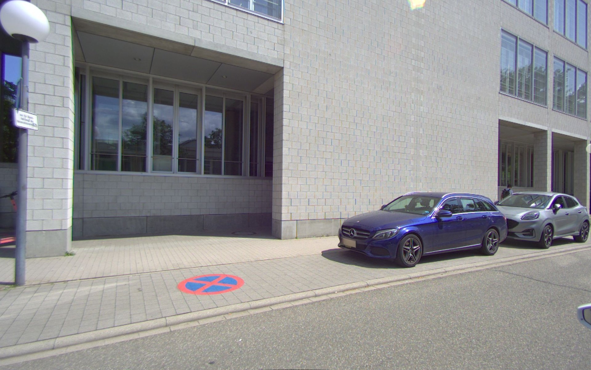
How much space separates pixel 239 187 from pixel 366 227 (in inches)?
232

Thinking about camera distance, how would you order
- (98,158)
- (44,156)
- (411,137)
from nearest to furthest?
(44,156) < (98,158) < (411,137)

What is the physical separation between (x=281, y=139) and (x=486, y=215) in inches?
219

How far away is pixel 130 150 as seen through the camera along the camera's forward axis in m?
9.88

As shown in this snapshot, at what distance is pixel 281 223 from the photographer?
8659 mm

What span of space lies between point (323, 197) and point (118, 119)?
22.0 feet

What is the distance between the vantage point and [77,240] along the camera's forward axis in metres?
7.16

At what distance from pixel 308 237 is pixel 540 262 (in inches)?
212

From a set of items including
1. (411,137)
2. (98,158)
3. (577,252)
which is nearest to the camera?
(577,252)

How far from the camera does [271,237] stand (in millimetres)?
8334

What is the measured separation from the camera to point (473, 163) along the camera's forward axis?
13.4m

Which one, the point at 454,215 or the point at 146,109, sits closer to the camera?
the point at 454,215

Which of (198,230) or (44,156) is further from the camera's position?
(198,230)

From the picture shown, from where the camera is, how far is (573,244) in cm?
897

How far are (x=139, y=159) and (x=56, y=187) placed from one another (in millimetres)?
3558

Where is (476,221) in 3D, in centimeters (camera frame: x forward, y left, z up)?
(710, -419, -78)

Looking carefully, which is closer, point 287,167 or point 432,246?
point 432,246

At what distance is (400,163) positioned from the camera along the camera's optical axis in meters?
11.1

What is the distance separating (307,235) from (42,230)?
6.13m

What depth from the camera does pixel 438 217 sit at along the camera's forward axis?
646 centimetres

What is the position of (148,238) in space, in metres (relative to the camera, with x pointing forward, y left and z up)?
(7.69, 3.80, -1.25)

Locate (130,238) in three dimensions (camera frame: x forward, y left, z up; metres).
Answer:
(7.58, 4.17, -1.23)

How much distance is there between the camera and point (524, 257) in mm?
6899
